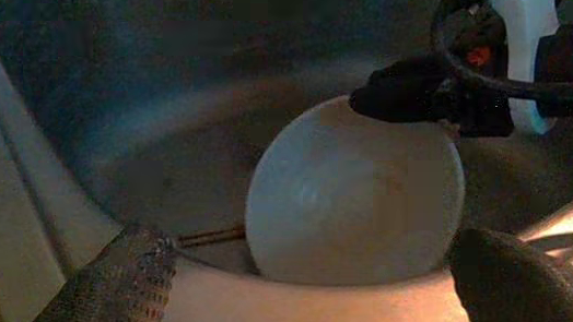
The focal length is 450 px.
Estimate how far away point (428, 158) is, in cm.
29.4
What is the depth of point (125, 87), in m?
0.421
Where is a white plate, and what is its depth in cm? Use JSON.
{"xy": [354, 190], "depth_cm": 32.8}
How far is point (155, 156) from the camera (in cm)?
43.2
